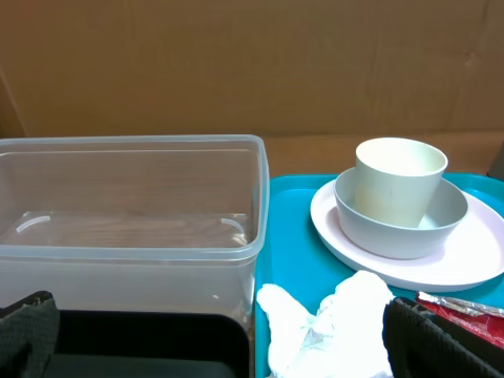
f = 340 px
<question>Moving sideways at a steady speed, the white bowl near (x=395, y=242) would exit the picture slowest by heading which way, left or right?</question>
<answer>left</answer>
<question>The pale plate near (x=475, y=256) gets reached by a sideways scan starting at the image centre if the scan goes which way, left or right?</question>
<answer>right</answer>
